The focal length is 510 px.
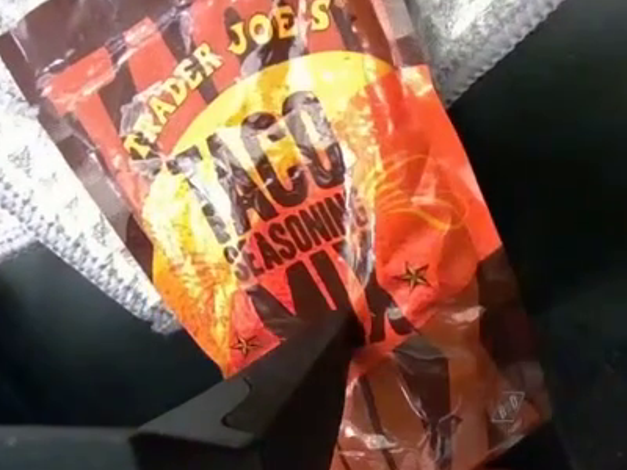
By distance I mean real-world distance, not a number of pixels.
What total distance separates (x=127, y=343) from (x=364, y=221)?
0.081 metres

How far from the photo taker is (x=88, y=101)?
0.109 metres

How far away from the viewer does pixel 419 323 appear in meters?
0.098

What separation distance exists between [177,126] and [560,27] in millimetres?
76

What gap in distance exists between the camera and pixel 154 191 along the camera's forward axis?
4.29 inches

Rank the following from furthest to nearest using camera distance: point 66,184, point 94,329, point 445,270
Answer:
point 94,329, point 66,184, point 445,270

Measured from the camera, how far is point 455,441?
0.345 ft

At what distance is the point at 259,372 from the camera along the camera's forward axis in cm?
7.7

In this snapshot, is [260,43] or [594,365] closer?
[594,365]

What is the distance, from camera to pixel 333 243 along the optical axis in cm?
10.0

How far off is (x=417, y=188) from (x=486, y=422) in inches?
2.11

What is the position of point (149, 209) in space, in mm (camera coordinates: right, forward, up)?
(-33, 111, 5)

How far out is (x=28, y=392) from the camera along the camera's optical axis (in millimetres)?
157

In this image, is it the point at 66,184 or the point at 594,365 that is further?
the point at 66,184

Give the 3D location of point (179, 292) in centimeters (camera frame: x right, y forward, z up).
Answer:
(-2.8, 11.4, -1.2)

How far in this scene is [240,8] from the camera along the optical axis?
94 mm

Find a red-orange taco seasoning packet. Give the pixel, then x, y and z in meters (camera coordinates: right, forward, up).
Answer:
[314, 227], at (0.000, 0.101, 0.001)

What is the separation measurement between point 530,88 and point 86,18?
8.7cm
